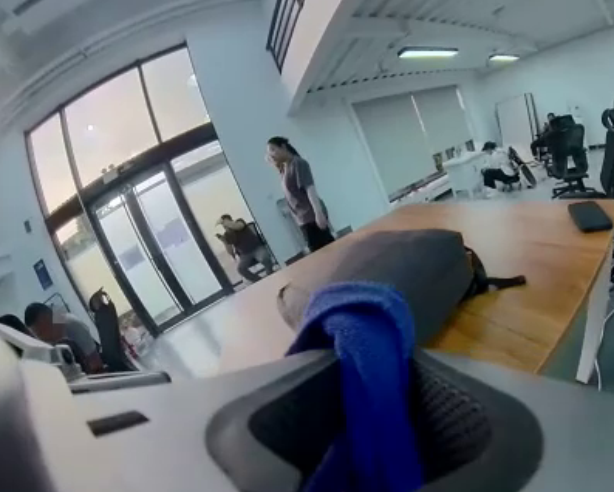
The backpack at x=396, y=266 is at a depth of 1.0 feet.
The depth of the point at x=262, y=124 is 12.4 feet.
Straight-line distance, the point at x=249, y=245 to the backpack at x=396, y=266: 11.7 feet.
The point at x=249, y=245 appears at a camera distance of 12.2 feet.
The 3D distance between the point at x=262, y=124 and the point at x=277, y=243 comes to 6.7 feet.
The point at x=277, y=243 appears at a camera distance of 13.4 feet.
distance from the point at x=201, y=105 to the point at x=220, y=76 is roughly 2.0 feet
